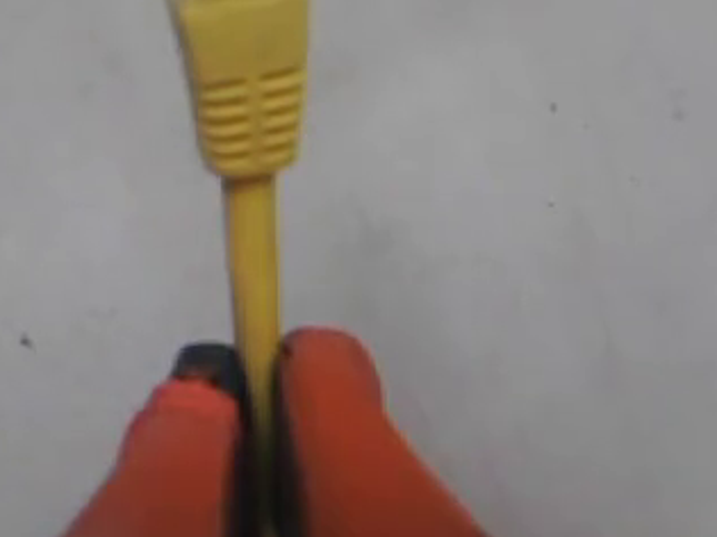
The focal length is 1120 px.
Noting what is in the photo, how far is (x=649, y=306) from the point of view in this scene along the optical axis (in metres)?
0.231

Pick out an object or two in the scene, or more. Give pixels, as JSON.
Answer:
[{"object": "cable", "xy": [249, 226]}]

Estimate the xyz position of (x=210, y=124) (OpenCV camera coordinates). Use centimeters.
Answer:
(-1.4, -1.4, 10.6)

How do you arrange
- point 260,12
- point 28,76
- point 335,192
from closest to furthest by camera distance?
point 260,12 < point 28,76 < point 335,192

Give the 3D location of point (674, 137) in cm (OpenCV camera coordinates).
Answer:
(5.9, -2.5, 21.6)

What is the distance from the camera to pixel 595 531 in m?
0.252

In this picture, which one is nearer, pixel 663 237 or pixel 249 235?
pixel 249 235

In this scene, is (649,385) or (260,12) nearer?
(260,12)

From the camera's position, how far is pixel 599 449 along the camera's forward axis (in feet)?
0.797

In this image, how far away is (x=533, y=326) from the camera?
22.5 centimetres

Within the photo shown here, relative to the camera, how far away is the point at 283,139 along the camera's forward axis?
10.8cm

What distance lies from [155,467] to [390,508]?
0.019m

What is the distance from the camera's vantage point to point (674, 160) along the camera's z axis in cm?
21.8

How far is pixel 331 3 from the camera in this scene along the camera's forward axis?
0.607 feet

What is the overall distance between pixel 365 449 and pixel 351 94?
0.108m

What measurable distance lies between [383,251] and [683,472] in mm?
89

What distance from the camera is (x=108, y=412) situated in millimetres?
206
